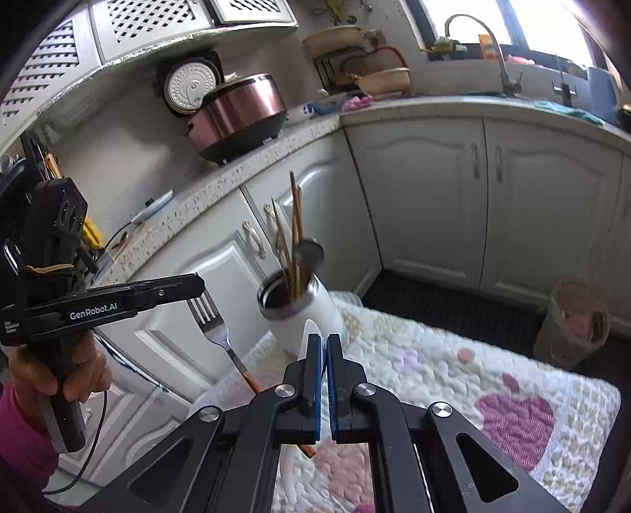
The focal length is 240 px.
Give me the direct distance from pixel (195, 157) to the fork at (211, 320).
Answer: 87 cm
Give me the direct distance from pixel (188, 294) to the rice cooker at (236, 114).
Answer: 56 cm
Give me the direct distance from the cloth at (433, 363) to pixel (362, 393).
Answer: 27 cm
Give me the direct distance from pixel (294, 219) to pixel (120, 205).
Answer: 75 cm
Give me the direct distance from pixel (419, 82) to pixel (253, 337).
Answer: 129 cm
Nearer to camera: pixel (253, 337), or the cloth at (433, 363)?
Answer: the cloth at (433, 363)
